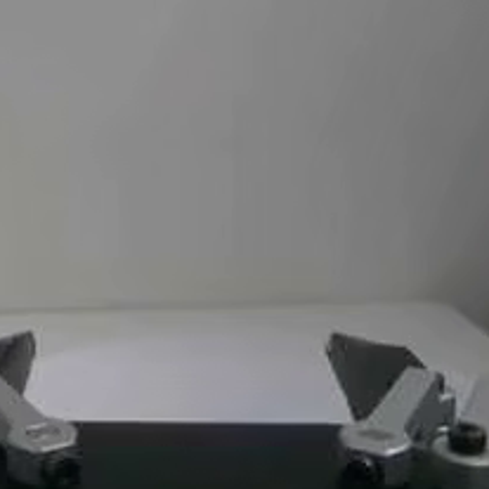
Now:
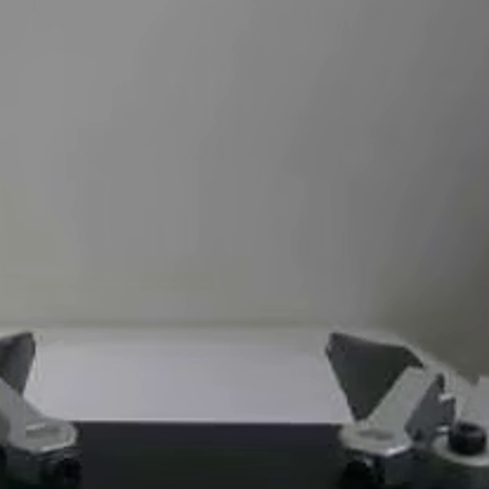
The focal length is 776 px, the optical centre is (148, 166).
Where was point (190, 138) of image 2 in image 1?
[229, 114]
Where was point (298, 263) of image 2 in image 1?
[349, 240]
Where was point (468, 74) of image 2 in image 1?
out of view
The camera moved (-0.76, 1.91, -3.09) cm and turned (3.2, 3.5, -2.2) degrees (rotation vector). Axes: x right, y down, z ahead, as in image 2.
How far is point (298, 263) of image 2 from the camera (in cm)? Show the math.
Same point in image 1: (349, 240)
Lens distortion: small
Corrected for the turn = (349, 240) rotated by (-3.2, -3.5, 2.2) degrees = (297, 289)
Shift in y = 289 - 263 = 26 px
Pixels from centre = 289 - 166 = 123 px
Depth = (focal length · move down - pixels from centre · move ahead) / shift = (776 · 1.91 - 123 · (-3.09)) / 26 = (1482.16 - (-380.07)) / 26 = 1862.23 / 26 = 71.6 cm
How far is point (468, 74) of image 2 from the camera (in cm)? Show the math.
Same point in image 1: out of view, so can't triangulate
Depth by eye ≈ 70.8 cm
